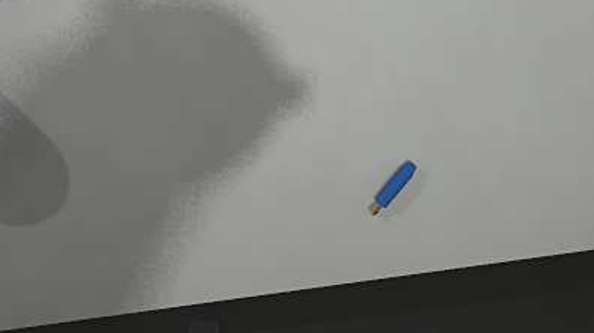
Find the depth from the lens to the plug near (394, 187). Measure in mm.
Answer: 423 mm
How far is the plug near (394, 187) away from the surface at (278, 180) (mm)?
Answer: 82 mm
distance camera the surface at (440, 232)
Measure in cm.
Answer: 45 cm
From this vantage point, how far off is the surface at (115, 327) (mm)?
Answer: 620 mm
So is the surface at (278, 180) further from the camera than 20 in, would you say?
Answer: no
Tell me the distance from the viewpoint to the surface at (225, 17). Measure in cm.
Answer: 37 cm
